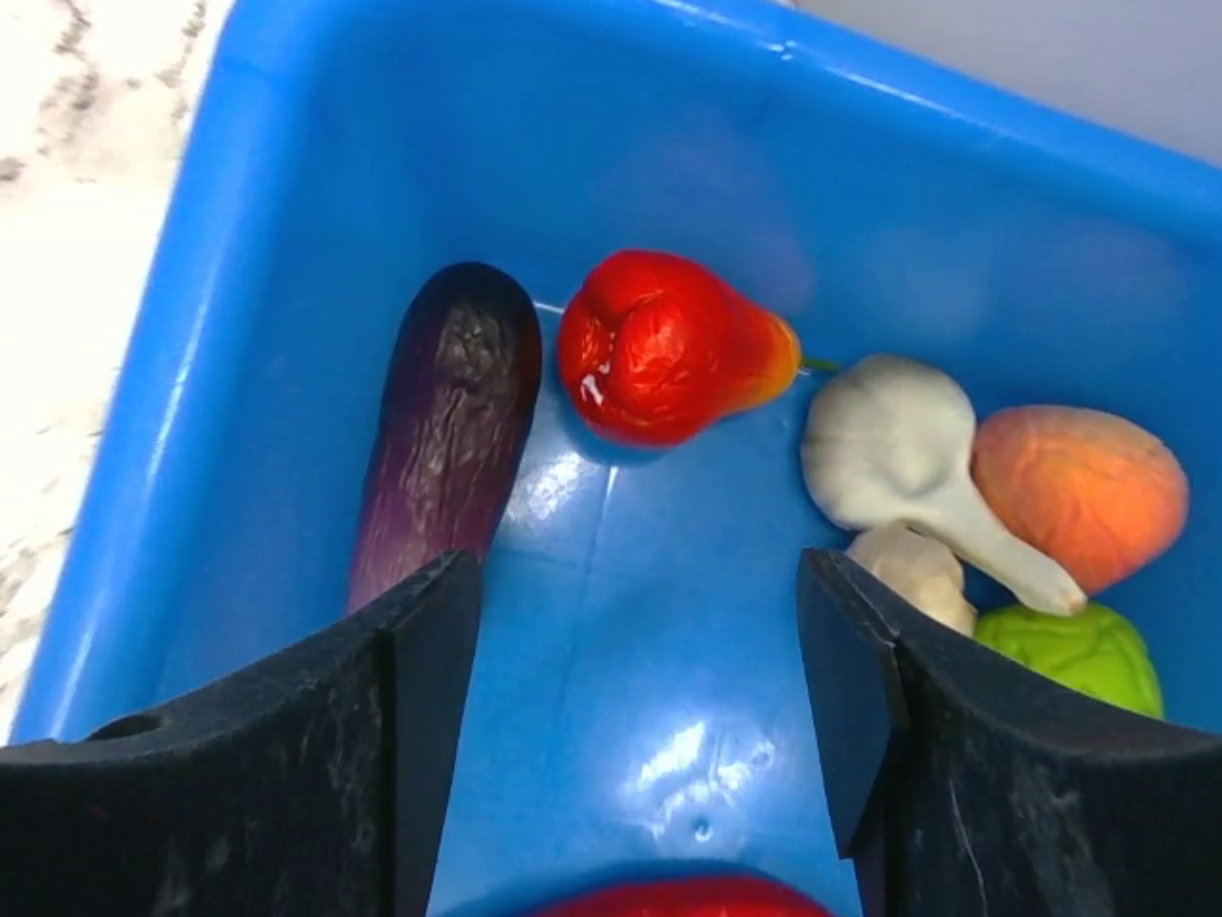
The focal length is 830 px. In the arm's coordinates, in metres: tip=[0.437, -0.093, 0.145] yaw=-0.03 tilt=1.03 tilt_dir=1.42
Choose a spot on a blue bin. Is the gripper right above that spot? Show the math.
Blue bin: pixel (527, 134)
Going straight down, the gripper lands at: (577, 573)
Gap right in the image ≈ -0.020 m
Gap up in the image ≈ 0.103 m
Image right, in the arm's axes = (cos(yaw), sin(yaw)) = (cos(-0.03), sin(-0.03)) = (1.000, -0.030)
Image up, in the arm's axes = (-sin(yaw), cos(yaw)) = (0.030, 1.000)
Move = gap right · image right + gap up · image up = -0.020 · (1.000, -0.030) + 0.103 · (0.030, 1.000) = (-0.017, 0.104) m
Target = tip + move = (0.437, -0.093) + (-0.017, 0.104) = (0.420, 0.011) m
Distance to move = √((-0.017)² + 0.104²) = 0.105 m
Lined up (within 0.02 m)? 0.105 ≥ 0.02, so no
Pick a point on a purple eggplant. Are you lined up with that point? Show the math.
Purple eggplant: pixel (466, 354)
Going straight down, the gripper lands at: (577, 573)
Gap right in the image ≈ -0.035 m
Gap up in the image ≈ 0.059 m
Image right, in the arm's axes = (cos(yaw), sin(yaw)) = (cos(-0.03), sin(-0.03)) = (1.000, -0.030)
Image up, in the arm's axes = (-sin(yaw), cos(yaw)) = (0.030, 1.000)
Move = gap right · image right + gap up · image up = -0.035 · (1.000, -0.030) + 0.059 · (0.030, 1.000) = (-0.033, 0.060) m
Target = tip + move = (0.437, -0.093) + (-0.033, 0.060) = (0.404, -0.033) m
Distance to move = √((-0.033)² + 0.060²) = 0.068 m
Lined up (within 0.02 m)? 0.068 ≥ 0.02, so no
